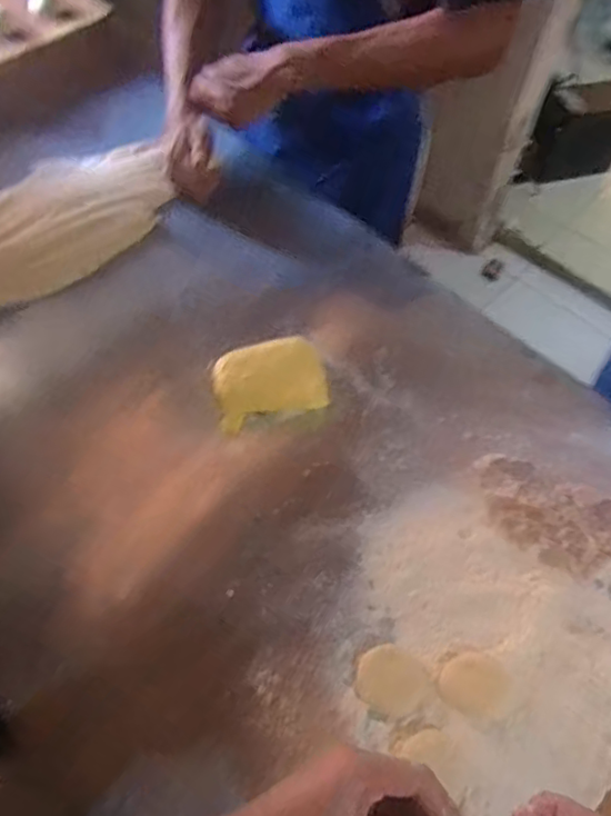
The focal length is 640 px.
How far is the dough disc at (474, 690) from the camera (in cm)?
52.8
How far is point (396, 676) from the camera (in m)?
0.534
